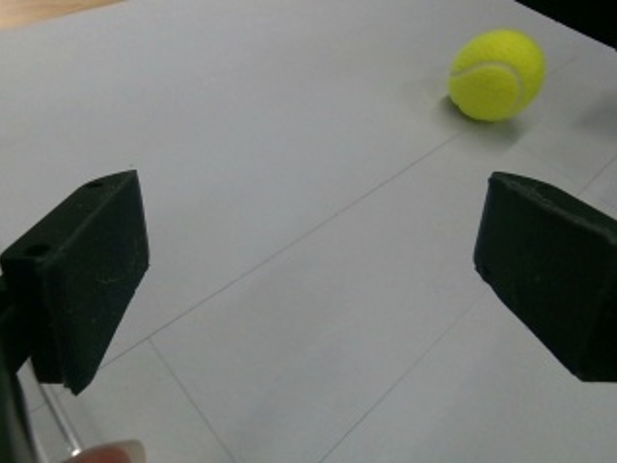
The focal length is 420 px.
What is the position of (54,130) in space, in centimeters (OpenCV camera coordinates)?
(-16.6, -6.6, 26.4)

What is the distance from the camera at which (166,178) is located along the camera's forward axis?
0.255 metres

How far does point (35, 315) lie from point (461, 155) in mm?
309

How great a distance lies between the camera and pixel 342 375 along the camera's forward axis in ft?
0.657

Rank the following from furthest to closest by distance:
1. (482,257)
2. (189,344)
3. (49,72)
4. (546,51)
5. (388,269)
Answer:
(546,51), (49,72), (388,269), (189,344), (482,257)

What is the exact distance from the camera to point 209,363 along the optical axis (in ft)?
0.628

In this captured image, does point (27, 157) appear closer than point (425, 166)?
Yes

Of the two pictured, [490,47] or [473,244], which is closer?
[473,244]

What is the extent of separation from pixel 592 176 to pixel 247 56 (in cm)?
29.1

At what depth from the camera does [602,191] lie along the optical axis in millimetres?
323

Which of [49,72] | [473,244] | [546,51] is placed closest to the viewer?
[473,244]

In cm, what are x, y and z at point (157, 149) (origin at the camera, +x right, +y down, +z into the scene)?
(-9.9, -5.4, 26.9)

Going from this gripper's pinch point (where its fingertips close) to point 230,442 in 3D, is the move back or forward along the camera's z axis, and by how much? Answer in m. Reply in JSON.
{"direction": "forward", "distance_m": 0.065}

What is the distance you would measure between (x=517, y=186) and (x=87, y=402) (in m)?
0.179

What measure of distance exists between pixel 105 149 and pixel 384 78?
238mm

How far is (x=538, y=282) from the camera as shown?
8.5 centimetres

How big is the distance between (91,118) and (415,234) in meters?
0.228

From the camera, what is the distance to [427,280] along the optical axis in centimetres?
24.3

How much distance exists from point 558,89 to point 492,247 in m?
0.389

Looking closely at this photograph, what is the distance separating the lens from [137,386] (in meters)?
0.179

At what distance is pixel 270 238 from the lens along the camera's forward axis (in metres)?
0.241

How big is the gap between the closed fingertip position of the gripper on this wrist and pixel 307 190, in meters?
0.164

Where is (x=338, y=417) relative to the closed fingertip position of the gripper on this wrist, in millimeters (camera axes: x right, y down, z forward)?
(15, 88, 80)

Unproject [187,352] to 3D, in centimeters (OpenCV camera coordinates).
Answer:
(-5.6, 5.6, 19.3)

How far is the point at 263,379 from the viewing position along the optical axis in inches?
7.54

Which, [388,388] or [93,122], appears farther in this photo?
[93,122]

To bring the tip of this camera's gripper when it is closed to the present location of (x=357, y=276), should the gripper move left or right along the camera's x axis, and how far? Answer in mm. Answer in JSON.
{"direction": "right", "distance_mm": 29}
